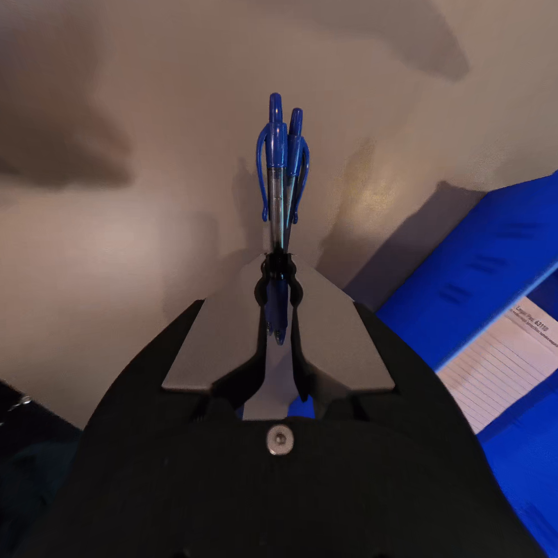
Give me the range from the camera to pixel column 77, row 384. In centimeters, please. ~25.2 cm
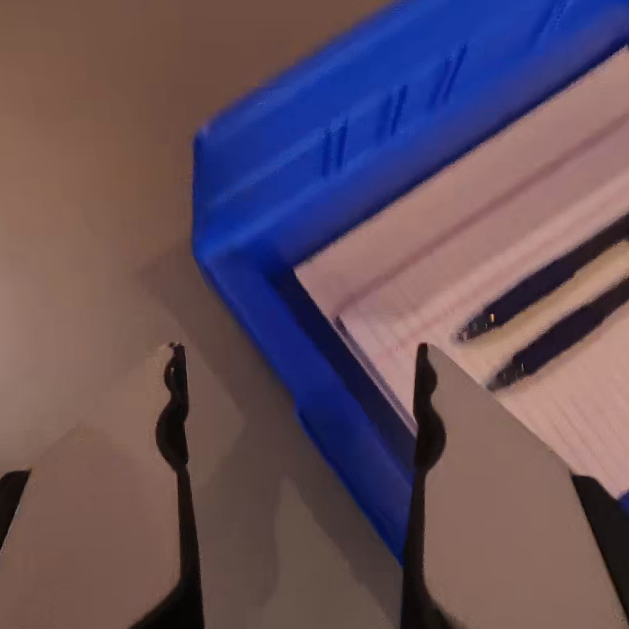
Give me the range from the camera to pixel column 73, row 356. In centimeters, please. ~23.6 cm
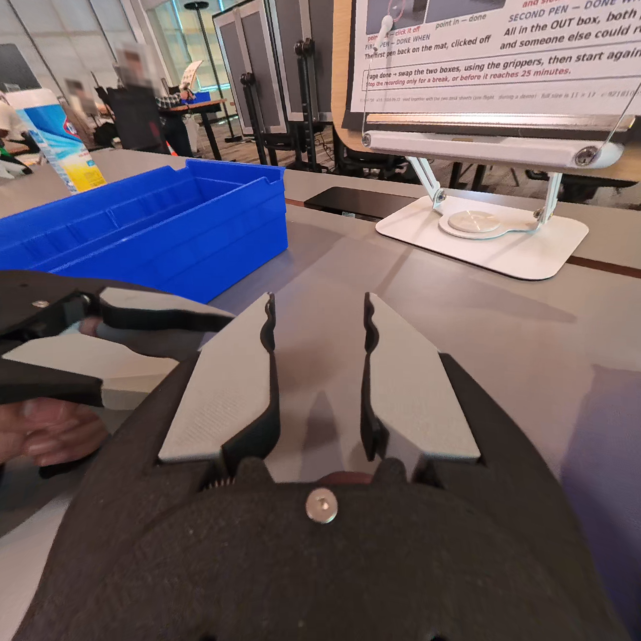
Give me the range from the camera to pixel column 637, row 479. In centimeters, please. ~14.8 cm
